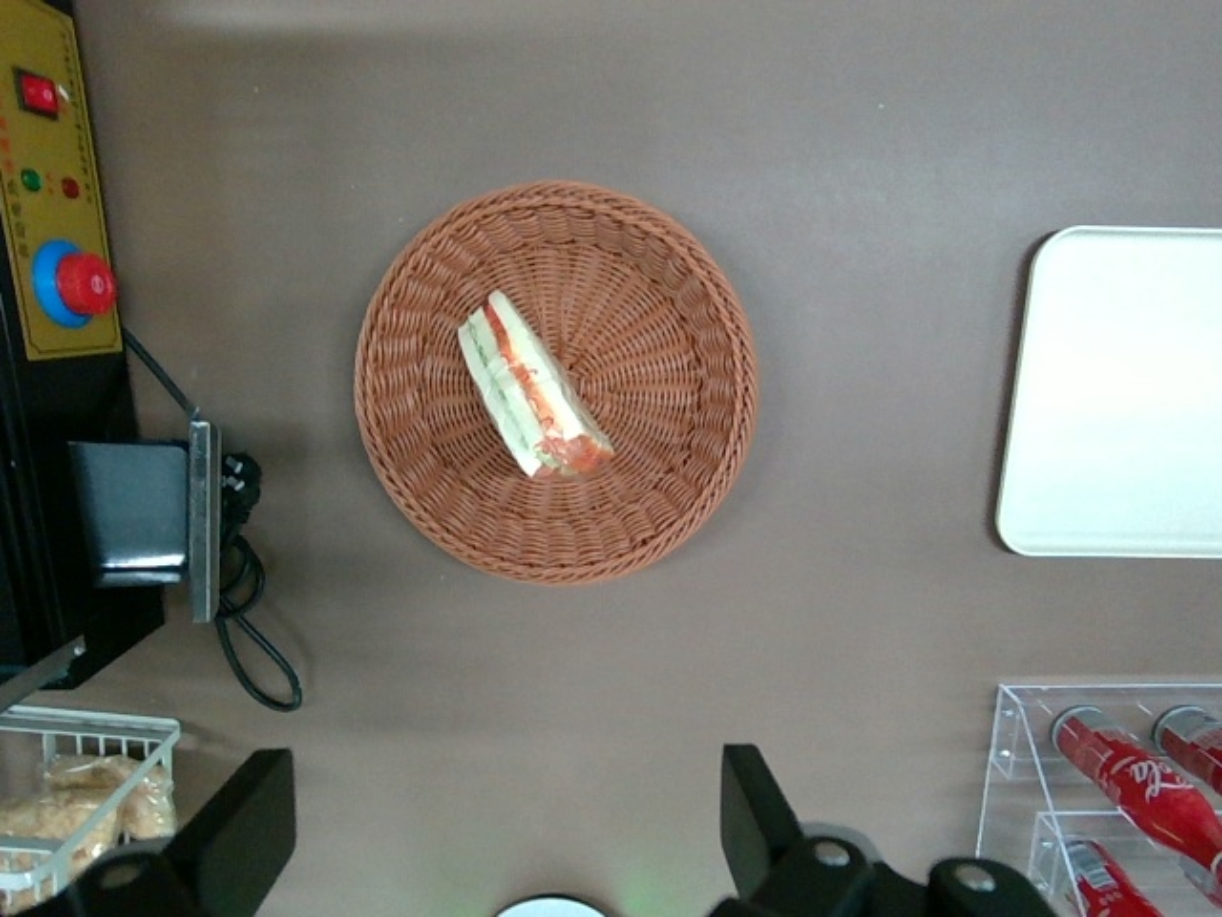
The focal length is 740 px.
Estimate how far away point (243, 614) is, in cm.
63.5
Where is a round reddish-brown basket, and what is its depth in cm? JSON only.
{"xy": [421, 480], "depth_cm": 57.1}
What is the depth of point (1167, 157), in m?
0.561
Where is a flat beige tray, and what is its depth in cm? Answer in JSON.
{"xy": [1129, 392], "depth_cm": 59.7}
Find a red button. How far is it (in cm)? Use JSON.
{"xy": [88, 285], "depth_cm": 50.4}
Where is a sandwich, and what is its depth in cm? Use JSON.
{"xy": [531, 388], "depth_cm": 49.4}
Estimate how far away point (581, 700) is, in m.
0.656
